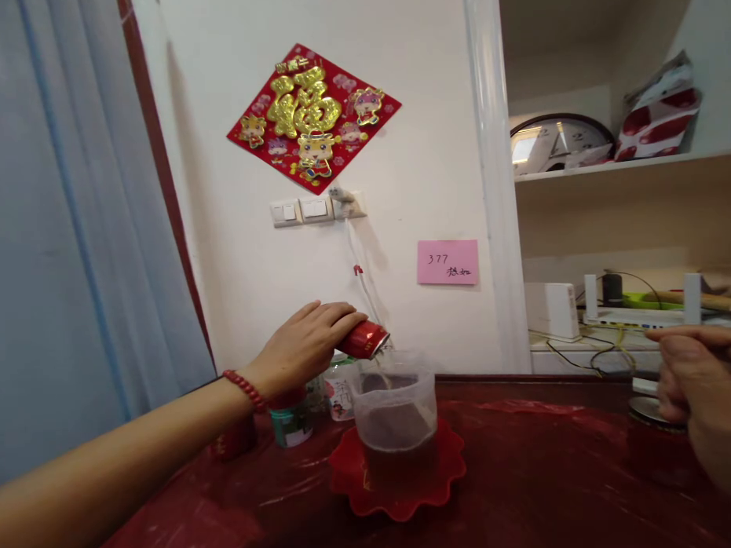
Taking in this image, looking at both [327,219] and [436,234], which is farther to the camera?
[327,219]

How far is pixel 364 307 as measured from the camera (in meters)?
0.633

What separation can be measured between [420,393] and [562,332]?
47.4cm

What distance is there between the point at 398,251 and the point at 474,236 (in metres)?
0.185

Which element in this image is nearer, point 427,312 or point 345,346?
point 345,346

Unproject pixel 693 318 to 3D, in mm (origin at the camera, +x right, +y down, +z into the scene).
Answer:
(757, 134, 472)

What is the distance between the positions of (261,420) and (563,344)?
26.47 inches

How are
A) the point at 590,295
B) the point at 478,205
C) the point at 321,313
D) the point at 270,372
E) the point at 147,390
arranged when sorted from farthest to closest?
the point at 147,390
the point at 590,295
the point at 478,205
the point at 321,313
the point at 270,372

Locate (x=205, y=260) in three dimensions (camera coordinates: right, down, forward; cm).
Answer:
(-46.0, -5.3, 80.0)

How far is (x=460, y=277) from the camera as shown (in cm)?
55.8

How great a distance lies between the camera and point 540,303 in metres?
0.573

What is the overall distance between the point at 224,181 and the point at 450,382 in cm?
89.9

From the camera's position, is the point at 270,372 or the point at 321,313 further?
the point at 321,313

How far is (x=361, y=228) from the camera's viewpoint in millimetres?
624

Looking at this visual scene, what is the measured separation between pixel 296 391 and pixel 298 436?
4.30 inches

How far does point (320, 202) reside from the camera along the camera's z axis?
0.636 metres

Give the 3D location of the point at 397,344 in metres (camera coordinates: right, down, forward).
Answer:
(0.087, 0.242, 0.636)

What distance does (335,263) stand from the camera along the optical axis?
2.123 feet

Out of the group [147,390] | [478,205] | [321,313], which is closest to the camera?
[321,313]

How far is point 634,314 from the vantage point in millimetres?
585

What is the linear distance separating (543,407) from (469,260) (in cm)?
40.7

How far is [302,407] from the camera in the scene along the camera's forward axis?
1.544ft

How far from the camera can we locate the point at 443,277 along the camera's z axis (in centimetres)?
57.0
